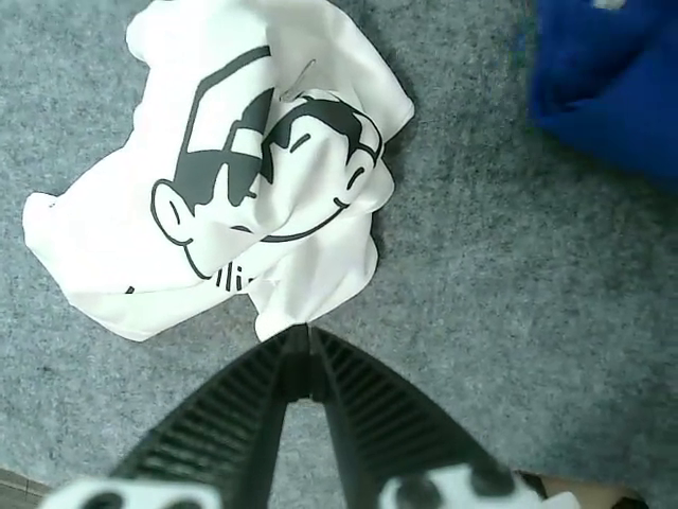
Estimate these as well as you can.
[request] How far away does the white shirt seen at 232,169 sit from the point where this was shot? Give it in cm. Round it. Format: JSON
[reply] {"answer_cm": 17}
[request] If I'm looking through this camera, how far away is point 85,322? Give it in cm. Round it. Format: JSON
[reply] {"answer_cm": 29}
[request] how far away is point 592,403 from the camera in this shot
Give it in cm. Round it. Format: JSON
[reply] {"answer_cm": 24}
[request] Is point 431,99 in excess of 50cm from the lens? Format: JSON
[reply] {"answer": false}
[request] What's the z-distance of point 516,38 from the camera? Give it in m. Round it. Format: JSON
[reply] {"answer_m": 0.22}
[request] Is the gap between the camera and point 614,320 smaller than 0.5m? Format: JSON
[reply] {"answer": true}
